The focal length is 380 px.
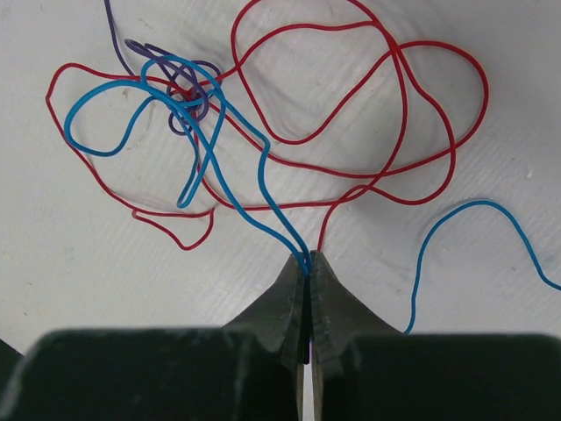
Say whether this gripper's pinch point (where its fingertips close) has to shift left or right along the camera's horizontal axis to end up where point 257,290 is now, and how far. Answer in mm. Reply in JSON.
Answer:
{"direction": "left", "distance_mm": 24}

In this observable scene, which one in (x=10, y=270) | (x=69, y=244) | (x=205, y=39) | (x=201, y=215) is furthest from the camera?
(x=10, y=270)

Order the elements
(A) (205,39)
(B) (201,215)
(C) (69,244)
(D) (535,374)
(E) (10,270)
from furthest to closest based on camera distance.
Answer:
(E) (10,270)
(C) (69,244)
(B) (201,215)
(A) (205,39)
(D) (535,374)

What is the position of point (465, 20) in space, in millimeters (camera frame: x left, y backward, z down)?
(-76, -149, -78)

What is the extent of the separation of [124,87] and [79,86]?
29 millimetres

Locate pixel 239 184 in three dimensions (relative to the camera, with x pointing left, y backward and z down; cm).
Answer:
(2.1, -20.4, -1.4)

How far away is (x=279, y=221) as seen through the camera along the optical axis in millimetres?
204

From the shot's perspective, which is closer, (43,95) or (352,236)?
(352,236)

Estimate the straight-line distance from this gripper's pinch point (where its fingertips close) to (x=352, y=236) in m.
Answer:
0.052

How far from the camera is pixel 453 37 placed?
152 millimetres

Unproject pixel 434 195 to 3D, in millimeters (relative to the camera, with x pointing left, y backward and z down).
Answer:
(-73, -174, -7)

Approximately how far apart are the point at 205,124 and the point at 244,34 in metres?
0.048

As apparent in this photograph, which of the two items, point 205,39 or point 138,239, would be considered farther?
point 138,239

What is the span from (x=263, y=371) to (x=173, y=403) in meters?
0.014

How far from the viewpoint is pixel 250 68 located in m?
0.183

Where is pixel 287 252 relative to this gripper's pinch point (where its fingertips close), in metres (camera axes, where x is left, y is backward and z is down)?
(0.007, -0.059, 0.004)

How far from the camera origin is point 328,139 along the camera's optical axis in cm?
18.2

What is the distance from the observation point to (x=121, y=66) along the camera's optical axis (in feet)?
0.667

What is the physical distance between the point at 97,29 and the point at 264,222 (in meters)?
0.130

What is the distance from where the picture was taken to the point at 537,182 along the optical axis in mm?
159

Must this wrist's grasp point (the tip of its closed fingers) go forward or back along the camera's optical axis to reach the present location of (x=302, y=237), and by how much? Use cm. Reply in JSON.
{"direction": "forward", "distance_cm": 5.4}

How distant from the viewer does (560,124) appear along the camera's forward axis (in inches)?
5.87

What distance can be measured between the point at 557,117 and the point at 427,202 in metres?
0.064

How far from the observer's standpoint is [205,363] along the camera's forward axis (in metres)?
0.032

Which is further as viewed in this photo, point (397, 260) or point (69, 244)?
point (69, 244)

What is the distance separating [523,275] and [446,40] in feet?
0.377

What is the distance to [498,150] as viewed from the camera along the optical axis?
0.524 ft
